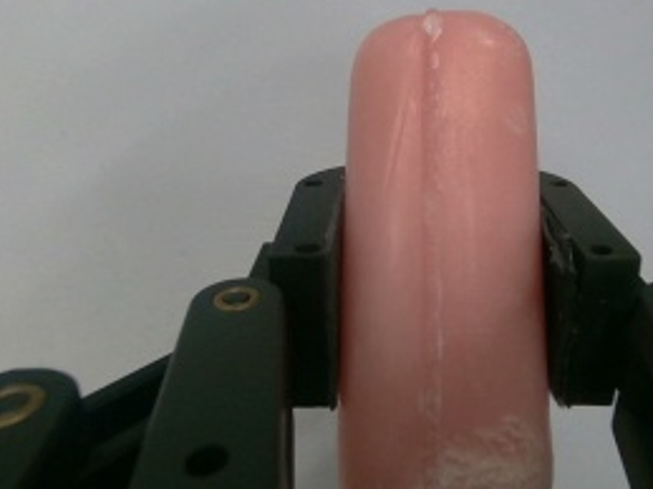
Check whether the distance from the camera to the surface at (422, 339) is below 14 cm.
yes

Check whether the distance from the camera to the surface at (344, 132) is below 24 cm.
yes

Check whether the distance from the camera to the surface at (167, 187) is below 10 cm.
no

Check whether the distance from the camera to the surface at (190, 23) is below 40 cm.
yes

